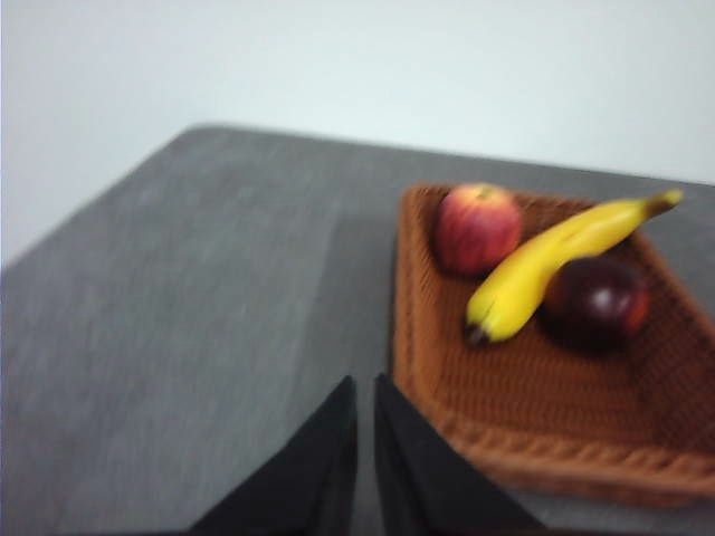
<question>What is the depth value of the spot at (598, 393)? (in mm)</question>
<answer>324 mm</answer>
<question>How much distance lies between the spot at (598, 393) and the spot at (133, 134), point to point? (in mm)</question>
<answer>674 mm</answer>
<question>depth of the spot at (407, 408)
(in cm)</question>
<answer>10.3 cm</answer>
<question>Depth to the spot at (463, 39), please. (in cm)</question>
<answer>63.4 cm</answer>
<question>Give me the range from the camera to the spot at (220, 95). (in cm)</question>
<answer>68.7 cm</answer>
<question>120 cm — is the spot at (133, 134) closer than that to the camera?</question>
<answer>yes</answer>
